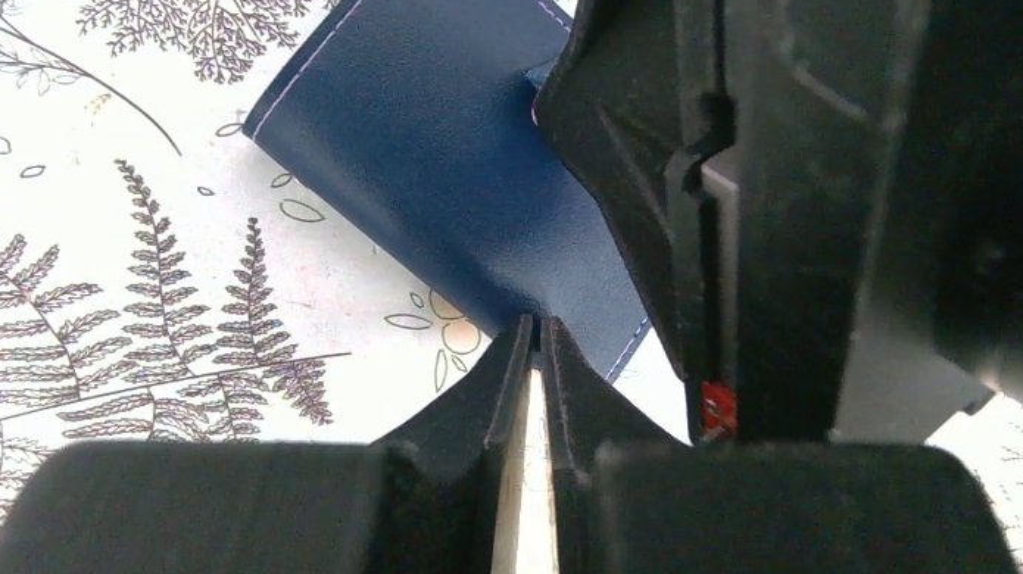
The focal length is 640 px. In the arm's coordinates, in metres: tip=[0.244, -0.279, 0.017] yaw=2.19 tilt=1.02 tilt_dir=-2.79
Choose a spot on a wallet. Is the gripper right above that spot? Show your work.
Wallet: at (393, 119)
Where the gripper would land: (536, 330)
Error right in the picture ≈ -0.035 m
Error up in the picture ≈ 0.046 m
Picture right, in the arm's axes = (cos(yaw), sin(yaw)) = (cos(2.19), sin(2.19)) = (-0.580, 0.814)
Picture up, in the arm's axes = (-sin(yaw), cos(yaw)) = (-0.814, -0.580)
Move = error right × picture right + error up × picture up = -0.035 × (-0.580, 0.814) + 0.046 × (-0.814, -0.580) = (-0.017, -0.055) m
Target = tip + move = (0.244, -0.279) + (-0.017, -0.055) = (0.227, -0.334) m
Length of the move = √((-0.017)² + (-0.055)²) = 0.058 m
Lined up (within 0.02 m)? 0.058 ≥ 0.02, so no
